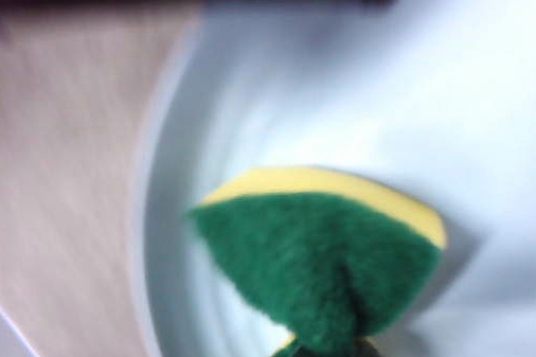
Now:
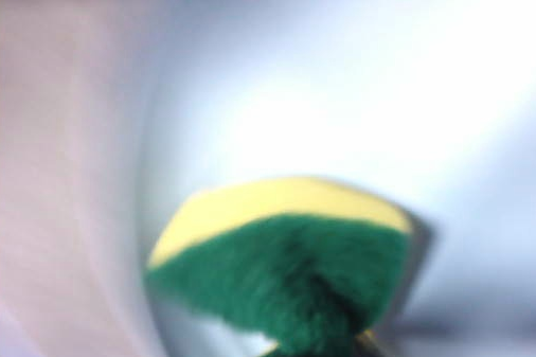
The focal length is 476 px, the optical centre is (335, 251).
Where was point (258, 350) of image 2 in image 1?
out of view
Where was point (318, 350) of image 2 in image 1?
on the gripper
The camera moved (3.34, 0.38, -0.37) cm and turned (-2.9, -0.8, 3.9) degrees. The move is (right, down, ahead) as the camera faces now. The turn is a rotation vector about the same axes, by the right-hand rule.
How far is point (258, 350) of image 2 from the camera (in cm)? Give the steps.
In image 1: out of view, so can't triangulate
Depth ≈ 22.5 cm
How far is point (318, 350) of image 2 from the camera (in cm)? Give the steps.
In image 1: it moves with the camera, so can't triangulate
Depth ≈ 11.7 cm
